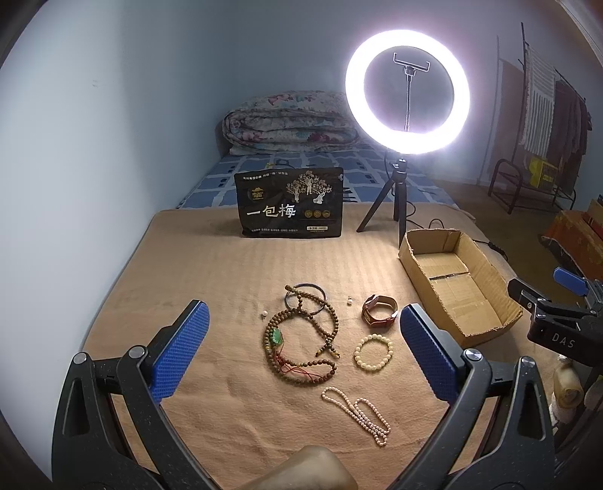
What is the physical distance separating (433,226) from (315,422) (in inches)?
21.86

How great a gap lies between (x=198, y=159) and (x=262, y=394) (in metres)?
0.918

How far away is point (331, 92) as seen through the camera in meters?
1.070

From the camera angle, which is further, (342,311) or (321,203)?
(321,203)

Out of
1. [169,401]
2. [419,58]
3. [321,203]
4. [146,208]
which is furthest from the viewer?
[146,208]

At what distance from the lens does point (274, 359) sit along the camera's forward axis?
30.0cm

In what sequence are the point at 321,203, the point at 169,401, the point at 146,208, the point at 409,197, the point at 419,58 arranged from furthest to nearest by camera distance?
1. the point at 409,197
2. the point at 146,208
3. the point at 321,203
4. the point at 419,58
5. the point at 169,401

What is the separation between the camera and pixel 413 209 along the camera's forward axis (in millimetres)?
648

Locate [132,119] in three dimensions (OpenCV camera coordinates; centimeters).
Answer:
(-44.7, -31.2, 43.3)

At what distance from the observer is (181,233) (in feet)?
1.797

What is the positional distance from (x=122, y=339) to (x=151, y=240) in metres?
0.296

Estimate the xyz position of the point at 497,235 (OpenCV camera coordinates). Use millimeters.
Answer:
(1278, -18, 1122)

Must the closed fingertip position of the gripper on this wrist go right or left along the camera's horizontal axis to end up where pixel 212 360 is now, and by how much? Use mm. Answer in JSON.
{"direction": "left", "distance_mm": 132}

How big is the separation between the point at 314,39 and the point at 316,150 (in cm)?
81.0

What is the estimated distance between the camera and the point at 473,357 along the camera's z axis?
58 millimetres

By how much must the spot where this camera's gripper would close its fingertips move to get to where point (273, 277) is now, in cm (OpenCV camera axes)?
(-5.3, 4.2, 30.6)

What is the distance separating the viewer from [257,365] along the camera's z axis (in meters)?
0.292

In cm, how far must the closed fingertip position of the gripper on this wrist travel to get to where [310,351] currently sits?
22.5

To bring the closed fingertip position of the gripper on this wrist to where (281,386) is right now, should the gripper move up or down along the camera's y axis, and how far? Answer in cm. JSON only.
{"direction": "down", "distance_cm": 16.6}

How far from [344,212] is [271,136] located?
0.703 meters

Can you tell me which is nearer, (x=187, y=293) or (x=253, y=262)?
(x=187, y=293)

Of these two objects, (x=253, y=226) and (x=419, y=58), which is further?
(x=253, y=226)

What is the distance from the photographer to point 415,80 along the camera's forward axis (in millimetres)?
334

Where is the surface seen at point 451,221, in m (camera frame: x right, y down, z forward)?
(0.456, -0.051, 0.604)

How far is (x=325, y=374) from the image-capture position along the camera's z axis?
28.2 centimetres

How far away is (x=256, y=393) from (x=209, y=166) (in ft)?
3.265

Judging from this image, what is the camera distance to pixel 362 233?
55.5cm
